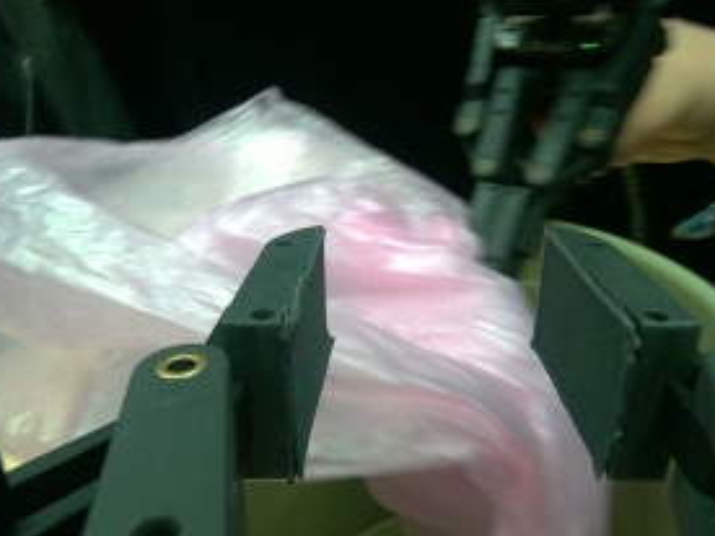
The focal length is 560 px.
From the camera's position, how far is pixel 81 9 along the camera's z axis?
1324 millimetres

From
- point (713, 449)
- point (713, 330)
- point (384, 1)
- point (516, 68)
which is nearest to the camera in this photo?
point (713, 449)

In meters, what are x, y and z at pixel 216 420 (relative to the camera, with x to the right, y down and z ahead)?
(-0.016, 0.018, 0.066)

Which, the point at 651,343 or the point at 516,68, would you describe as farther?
the point at 516,68

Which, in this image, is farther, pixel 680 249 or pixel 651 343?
pixel 680 249

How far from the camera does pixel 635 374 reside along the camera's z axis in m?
0.08

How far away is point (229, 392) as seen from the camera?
0.235ft

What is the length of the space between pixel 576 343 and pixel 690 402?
0.02 meters

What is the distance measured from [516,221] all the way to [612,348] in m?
0.13

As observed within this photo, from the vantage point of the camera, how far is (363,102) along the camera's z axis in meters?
1.20

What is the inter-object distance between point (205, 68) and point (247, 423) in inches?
53.95

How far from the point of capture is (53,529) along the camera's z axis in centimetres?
6.5

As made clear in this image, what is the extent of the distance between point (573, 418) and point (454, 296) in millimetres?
104

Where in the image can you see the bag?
(410, 345)

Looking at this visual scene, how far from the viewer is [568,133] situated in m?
0.21

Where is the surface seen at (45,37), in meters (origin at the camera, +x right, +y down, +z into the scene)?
(-0.716, -0.531, 1.326)

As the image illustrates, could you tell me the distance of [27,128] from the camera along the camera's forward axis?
1859 millimetres

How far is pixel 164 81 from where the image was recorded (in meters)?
1.40
